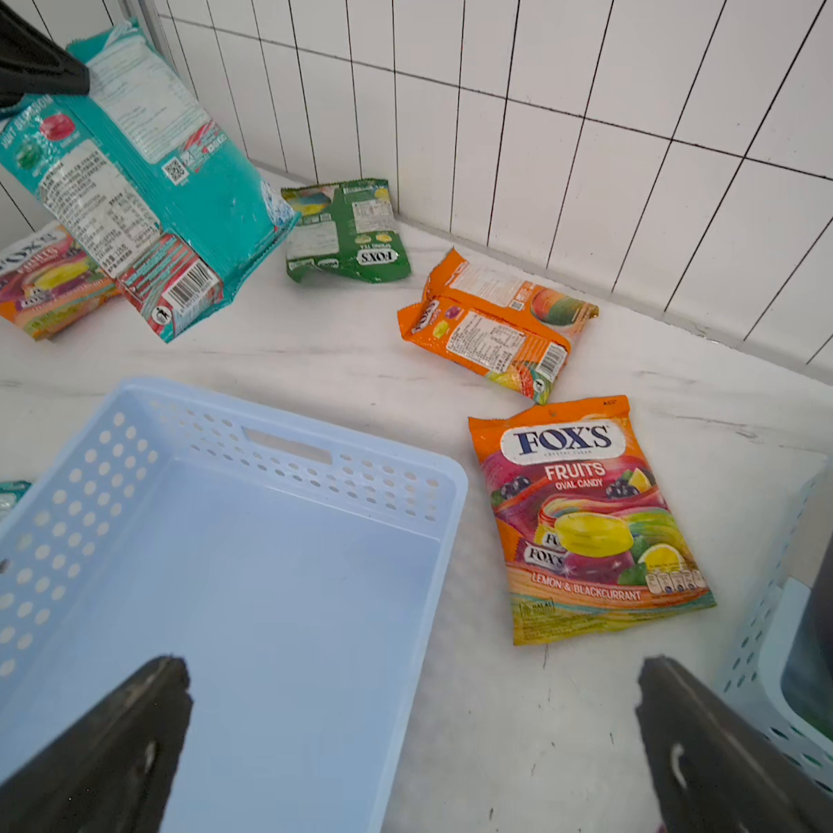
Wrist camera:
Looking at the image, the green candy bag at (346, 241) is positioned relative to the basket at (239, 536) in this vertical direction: up.
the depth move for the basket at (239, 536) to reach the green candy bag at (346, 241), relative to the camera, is farther
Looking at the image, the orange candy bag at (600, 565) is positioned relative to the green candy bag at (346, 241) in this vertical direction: down.
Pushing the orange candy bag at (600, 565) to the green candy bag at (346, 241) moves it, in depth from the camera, farther
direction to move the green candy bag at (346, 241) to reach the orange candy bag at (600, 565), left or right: right
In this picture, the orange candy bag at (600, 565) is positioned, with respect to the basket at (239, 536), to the right.
